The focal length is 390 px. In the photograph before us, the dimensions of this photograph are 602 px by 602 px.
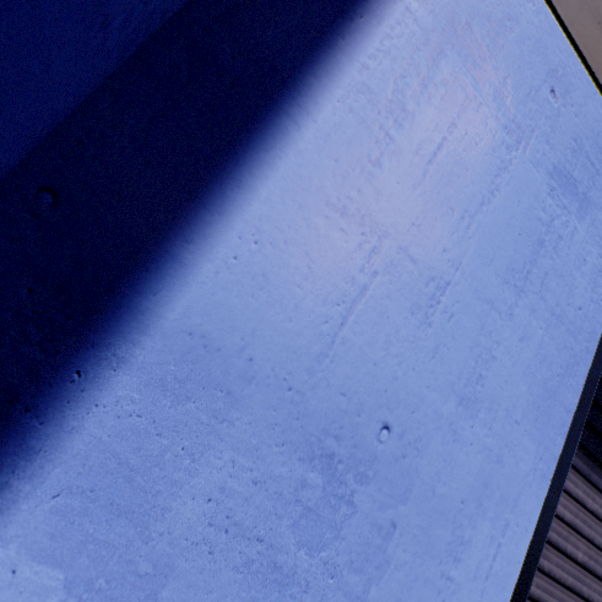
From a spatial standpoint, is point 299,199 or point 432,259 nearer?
point 299,199

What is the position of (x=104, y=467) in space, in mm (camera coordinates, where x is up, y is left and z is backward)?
(-342, 405, -852)

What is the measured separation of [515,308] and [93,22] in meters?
1.47

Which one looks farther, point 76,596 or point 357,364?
point 357,364

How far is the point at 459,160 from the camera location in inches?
50.9

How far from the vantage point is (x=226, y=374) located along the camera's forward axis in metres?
0.96

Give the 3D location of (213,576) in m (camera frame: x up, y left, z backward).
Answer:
(-0.63, 0.20, -0.96)

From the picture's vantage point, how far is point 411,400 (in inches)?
47.7

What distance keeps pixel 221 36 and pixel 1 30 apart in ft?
1.96

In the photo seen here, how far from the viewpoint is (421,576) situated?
1236 mm

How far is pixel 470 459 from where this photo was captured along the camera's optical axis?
52.2 inches

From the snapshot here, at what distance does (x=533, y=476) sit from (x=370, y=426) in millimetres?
801

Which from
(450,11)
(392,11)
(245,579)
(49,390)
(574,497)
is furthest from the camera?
(574,497)

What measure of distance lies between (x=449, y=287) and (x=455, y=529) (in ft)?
2.56

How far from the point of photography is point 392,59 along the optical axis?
116cm

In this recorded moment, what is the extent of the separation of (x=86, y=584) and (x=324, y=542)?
0.55 meters

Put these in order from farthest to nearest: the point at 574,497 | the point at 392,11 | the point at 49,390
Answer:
1. the point at 574,497
2. the point at 392,11
3. the point at 49,390

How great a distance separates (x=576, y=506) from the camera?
7.10 feet

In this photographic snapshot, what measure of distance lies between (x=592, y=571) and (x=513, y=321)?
1858 mm

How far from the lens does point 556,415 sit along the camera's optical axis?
1534 mm

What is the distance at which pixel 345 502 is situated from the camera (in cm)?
111

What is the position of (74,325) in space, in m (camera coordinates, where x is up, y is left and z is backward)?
(-0.05, 0.46, -0.82)

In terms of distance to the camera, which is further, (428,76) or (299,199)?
(428,76)
